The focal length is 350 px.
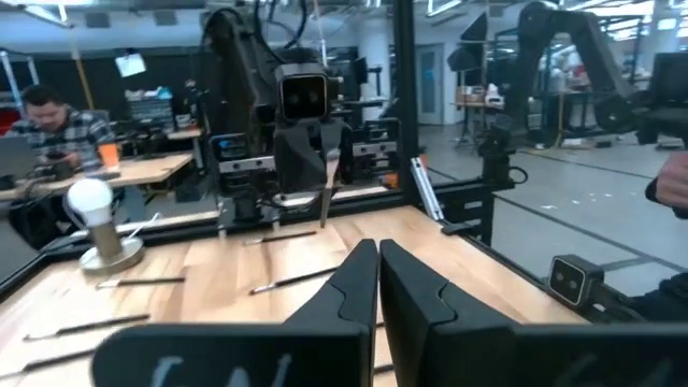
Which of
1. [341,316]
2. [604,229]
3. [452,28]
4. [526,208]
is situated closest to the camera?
[341,316]

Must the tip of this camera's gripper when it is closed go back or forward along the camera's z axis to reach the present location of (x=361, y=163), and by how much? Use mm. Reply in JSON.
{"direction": "forward", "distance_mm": 243}

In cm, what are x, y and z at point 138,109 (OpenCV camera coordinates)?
(-232.4, -97.5, 384.5)

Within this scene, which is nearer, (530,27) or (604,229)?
(530,27)

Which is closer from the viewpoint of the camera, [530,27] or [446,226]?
[446,226]

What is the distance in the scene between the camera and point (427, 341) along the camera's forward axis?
64 millimetres

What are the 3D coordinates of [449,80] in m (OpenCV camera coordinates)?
(1.405, -1.592, 4.739)

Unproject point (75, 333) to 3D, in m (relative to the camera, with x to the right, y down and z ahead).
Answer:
(-0.336, 0.170, 0.427)

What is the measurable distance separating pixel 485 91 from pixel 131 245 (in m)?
4.847

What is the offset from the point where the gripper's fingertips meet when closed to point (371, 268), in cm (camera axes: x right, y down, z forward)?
(-0.4, -0.2, -2.7)

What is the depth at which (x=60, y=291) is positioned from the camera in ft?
1.731

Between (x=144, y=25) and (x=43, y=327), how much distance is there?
4.594 m

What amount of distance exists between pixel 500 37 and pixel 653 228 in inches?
122.07

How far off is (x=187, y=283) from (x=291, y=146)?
0.347 m

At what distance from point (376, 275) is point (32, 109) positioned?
8.299 feet

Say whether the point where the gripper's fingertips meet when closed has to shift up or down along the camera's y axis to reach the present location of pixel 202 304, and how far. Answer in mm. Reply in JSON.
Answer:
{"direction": "down", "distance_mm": 127}

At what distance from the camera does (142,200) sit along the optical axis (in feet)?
6.715

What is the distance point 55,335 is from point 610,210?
351.0cm

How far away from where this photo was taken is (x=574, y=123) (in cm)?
455.5

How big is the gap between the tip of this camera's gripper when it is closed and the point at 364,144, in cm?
25.0

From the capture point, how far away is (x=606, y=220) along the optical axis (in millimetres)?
2644

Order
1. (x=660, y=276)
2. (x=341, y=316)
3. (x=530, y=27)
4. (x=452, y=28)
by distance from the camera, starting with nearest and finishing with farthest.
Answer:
(x=341, y=316), (x=530, y=27), (x=660, y=276), (x=452, y=28)

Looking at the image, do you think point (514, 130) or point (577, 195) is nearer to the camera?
point (514, 130)

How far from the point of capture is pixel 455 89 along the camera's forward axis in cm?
475.9

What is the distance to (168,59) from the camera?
4068 mm

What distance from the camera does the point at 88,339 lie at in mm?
413

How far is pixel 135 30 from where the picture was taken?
399.3 cm
